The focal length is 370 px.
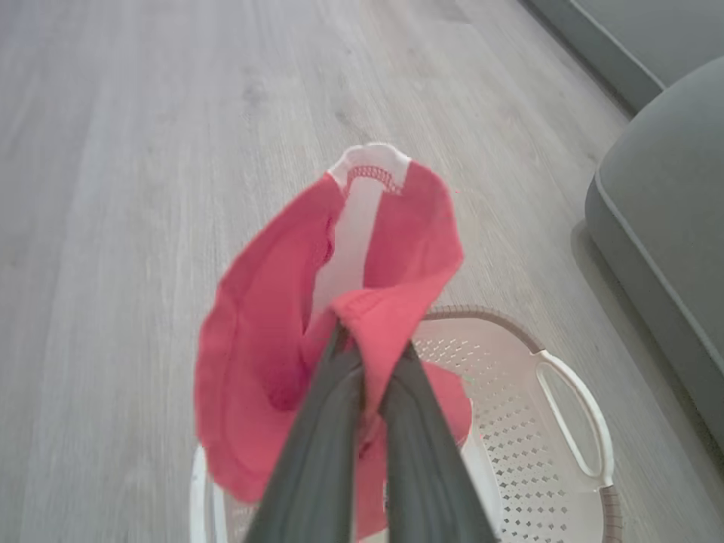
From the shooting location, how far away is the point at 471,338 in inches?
14.73

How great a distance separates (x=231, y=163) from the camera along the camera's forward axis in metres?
0.607

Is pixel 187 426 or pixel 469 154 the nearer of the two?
pixel 187 426

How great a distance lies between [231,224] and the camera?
54.6cm

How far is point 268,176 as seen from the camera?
60.5cm

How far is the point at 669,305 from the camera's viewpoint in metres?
0.462

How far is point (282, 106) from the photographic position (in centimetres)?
70.5

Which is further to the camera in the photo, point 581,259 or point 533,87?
point 533,87

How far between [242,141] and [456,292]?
0.442 m

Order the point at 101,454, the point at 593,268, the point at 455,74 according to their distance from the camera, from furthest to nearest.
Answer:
the point at 455,74 > the point at 593,268 > the point at 101,454

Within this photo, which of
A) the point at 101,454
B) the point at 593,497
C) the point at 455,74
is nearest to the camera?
the point at 593,497

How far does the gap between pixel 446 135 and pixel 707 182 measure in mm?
456

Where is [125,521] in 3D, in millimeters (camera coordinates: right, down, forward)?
(-224, 237, 354)

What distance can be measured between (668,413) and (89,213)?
0.862 meters

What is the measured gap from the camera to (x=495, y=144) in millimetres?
759

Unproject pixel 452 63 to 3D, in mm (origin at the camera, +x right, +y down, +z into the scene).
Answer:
(229, -533, 910)

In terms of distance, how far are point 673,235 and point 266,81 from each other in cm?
74.5

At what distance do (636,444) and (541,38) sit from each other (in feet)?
3.842

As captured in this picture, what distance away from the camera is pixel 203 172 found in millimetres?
587

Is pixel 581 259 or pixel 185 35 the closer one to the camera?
pixel 581 259

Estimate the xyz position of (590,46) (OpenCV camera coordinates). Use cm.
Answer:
(65.8, -65.2, 99.2)

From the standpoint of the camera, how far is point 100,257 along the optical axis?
48.7 cm

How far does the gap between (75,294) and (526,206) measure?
709 millimetres
